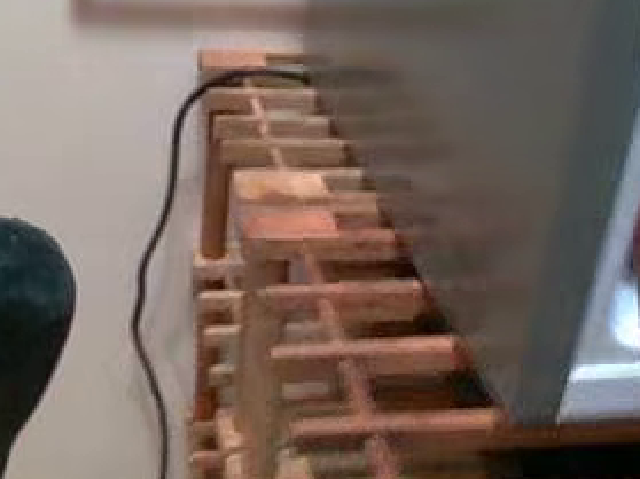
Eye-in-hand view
So how far away from us is the spot at (237, 173) in this picture, in cm? Round it.
Answer:
56 cm
For the log: distance between the spot at (471, 351) and the spot at (65, 118), in cm? Round it.
Answer:
45 cm
Tell me how far it is between the spot at (237, 173) and the spot at (106, 37). Give it in cm. Round it.
Answer:
22 cm
what depth is the spot at (411, 228) at
Give it in cm. Round it.
Answer:
48 cm
